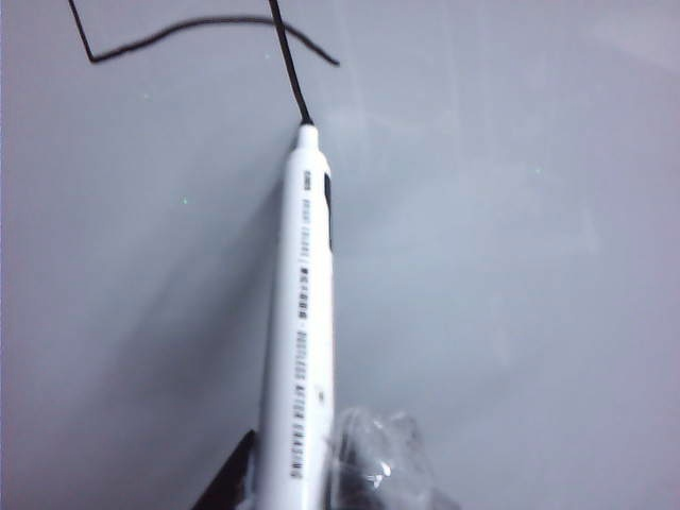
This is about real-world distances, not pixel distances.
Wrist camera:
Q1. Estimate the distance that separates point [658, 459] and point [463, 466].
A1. about 8.4 cm

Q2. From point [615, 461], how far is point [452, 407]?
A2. about 7.7 cm

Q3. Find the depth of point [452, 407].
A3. about 21.6 cm

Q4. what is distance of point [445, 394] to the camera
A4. about 21.2 cm

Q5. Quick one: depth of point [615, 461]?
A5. about 21.6 cm

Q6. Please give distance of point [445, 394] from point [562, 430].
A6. about 5.3 cm

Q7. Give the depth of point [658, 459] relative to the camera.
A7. about 21.1 cm

